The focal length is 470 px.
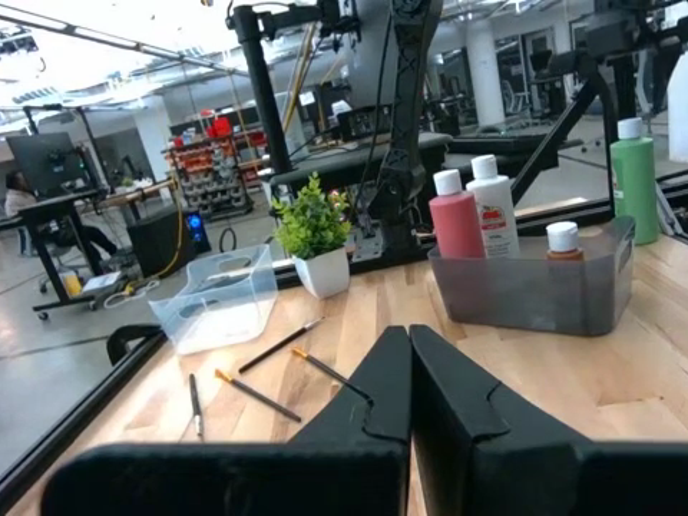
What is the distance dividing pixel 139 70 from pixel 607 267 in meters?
5.19

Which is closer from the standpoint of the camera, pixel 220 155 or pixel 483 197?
pixel 483 197

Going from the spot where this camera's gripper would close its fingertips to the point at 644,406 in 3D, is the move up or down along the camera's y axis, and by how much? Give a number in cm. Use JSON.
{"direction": "down", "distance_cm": 8.9}

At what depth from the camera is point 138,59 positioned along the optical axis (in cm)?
464.7

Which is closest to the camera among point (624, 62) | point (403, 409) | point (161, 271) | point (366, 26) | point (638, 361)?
point (403, 409)

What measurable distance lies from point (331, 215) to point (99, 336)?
313.7 cm

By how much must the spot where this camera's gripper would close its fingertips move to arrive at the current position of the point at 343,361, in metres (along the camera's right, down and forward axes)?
(-0.015, 0.093, 0.398)

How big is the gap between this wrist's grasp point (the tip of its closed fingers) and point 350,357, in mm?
414

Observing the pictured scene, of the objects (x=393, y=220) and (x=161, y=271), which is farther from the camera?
(x=161, y=271)

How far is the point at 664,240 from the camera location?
59.9 cm

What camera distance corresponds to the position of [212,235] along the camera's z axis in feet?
14.64

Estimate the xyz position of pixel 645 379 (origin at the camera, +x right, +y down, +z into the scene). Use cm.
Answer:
(24.1, 9.7, 35.5)

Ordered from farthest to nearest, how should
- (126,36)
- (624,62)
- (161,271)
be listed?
(126,36)
(161,271)
(624,62)

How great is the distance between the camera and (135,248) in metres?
3.93

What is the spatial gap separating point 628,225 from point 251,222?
4218mm

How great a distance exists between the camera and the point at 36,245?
365.5 centimetres

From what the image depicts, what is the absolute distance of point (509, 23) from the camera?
4069 millimetres

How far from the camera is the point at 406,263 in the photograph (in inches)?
29.98

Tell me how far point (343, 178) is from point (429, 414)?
950mm

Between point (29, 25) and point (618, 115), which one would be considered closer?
point (618, 115)

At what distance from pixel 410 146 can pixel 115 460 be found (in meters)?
0.69

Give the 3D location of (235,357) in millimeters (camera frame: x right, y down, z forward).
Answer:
(-133, 124, 581)

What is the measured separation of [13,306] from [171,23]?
3067mm

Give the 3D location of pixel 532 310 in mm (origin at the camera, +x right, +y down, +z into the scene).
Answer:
(187, 52, 449)

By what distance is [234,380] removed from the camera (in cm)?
52.3

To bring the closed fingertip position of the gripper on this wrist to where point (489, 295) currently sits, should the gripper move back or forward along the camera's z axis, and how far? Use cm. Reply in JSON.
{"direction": "forward", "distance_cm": 36.8}

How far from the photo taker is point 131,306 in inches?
144.83
